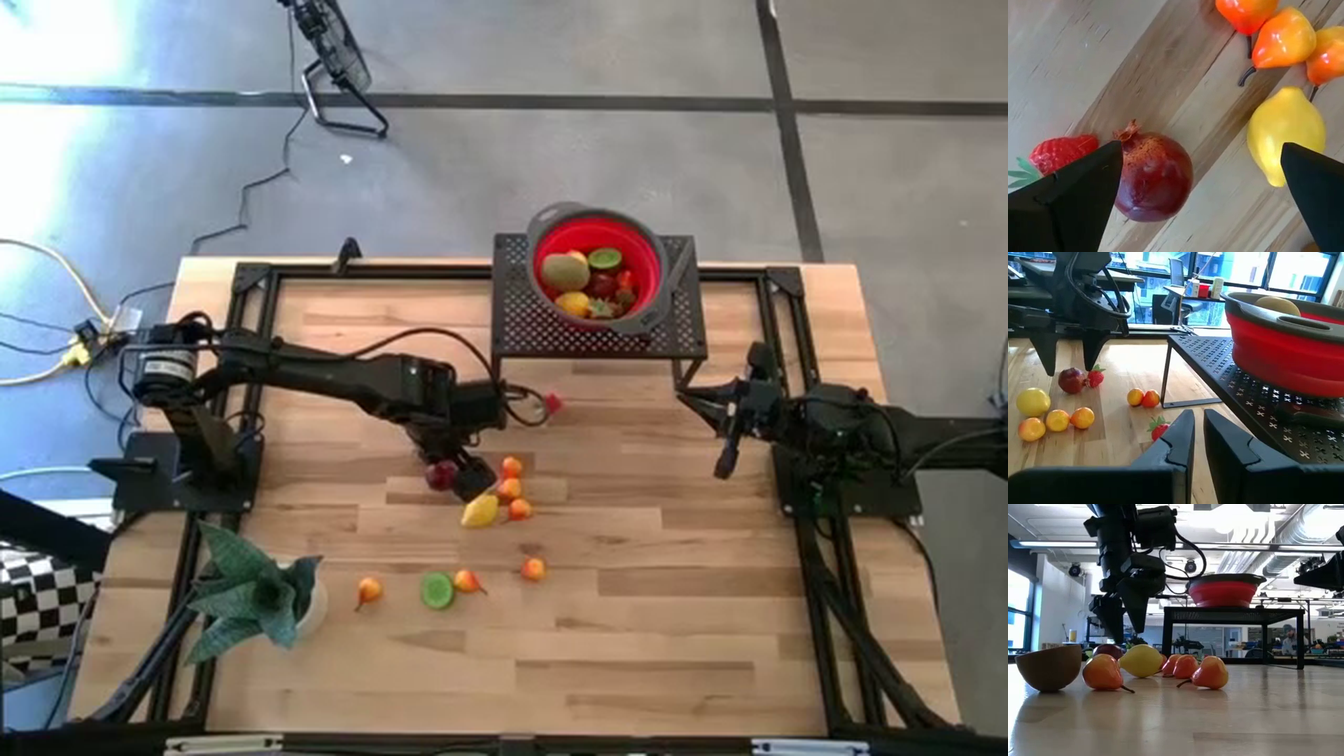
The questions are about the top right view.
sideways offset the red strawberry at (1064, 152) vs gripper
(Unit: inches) 2.7 in left, roughly.
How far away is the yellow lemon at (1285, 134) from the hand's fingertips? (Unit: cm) About 5.6 cm straight-line.
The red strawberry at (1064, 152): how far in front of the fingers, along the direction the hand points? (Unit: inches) About 0.8 in.
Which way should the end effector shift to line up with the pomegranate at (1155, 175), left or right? Left, no doubt.
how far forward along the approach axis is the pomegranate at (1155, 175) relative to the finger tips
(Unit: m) The pomegranate at (1155, 175): 0.008 m.
